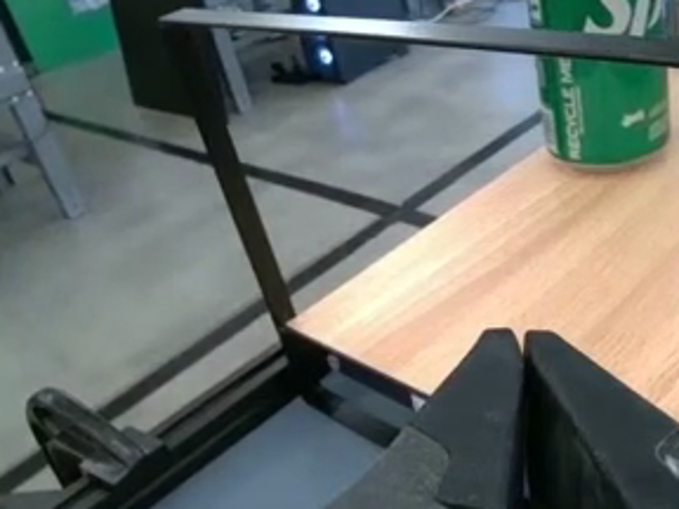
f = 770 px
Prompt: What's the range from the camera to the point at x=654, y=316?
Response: 26cm

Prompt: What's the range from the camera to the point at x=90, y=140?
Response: 349cm

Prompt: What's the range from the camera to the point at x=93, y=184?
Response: 305cm

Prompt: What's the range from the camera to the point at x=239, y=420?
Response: 36cm

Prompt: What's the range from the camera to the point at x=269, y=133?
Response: 301cm

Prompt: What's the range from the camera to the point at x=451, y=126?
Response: 263cm

